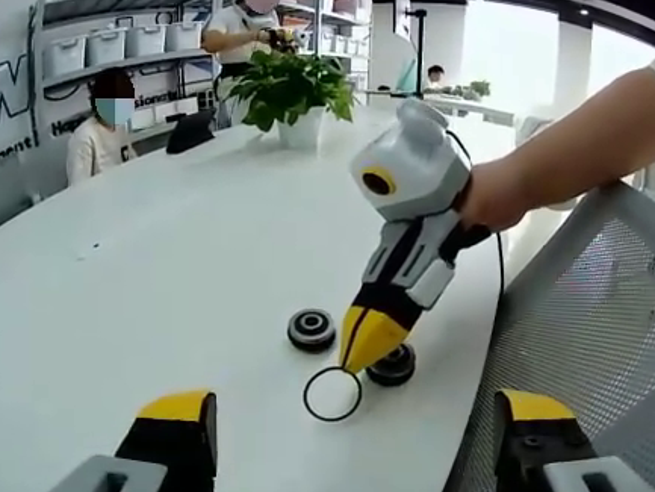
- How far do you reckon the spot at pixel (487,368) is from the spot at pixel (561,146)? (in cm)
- ~22.4 cm
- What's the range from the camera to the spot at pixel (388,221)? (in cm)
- ~27.3 cm
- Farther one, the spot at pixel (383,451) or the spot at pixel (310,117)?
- The spot at pixel (310,117)
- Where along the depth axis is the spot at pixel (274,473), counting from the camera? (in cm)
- ~18.1 cm
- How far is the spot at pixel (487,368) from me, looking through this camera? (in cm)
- ~27.1 cm
